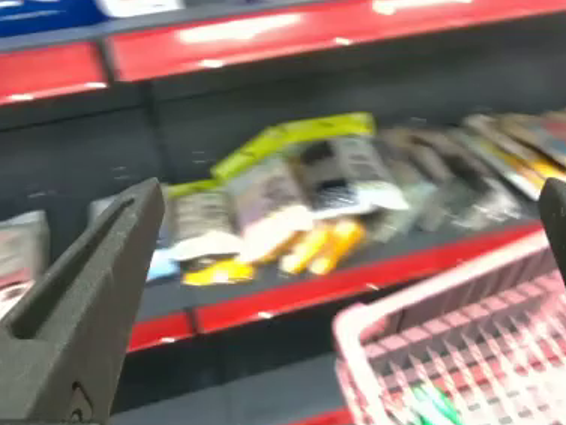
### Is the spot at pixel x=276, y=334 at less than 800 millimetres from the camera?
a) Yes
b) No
b)

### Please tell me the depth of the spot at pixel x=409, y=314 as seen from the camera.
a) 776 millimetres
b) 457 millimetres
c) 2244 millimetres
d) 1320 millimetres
b)

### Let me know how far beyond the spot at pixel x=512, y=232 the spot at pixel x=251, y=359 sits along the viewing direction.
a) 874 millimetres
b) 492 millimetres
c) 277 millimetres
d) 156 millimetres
c)

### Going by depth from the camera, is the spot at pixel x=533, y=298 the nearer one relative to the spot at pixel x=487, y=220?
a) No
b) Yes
b)

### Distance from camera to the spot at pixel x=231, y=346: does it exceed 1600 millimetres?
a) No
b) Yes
a)

